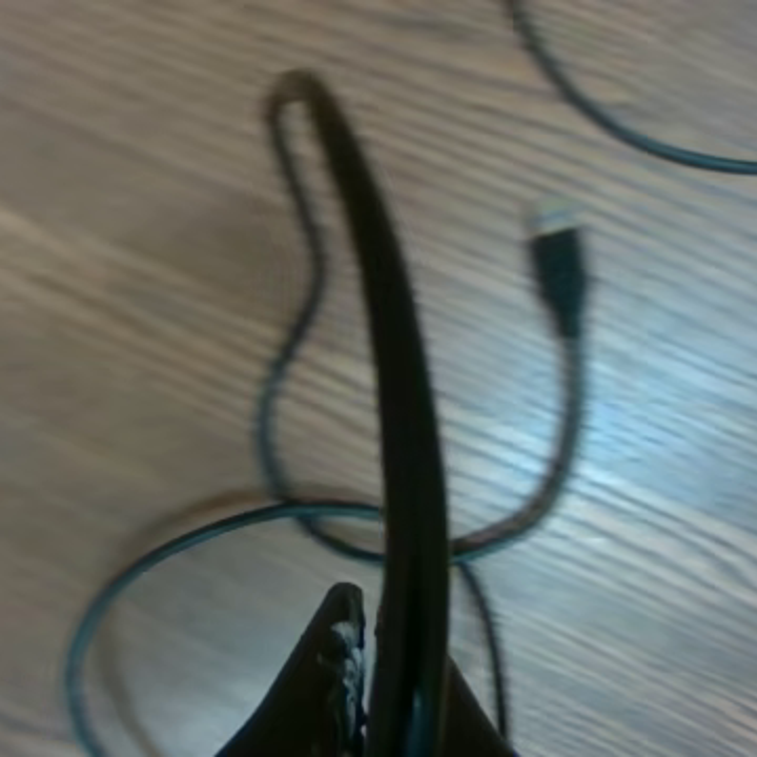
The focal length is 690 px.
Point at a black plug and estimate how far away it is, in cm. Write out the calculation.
Location: (554, 228)
Endpoints: (550, 200), (569, 337)
Size in pixels = sqrt((569 - 550)**2 + (337 - 200)**2) = 138 px
Actual size ~ 4.9 cm
Distance = focal length * actual size / size in pixels = 690 * 4.9 / 138 = 24.5 cm
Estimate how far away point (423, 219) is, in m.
0.242
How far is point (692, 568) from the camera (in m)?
0.236
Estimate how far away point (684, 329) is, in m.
0.237
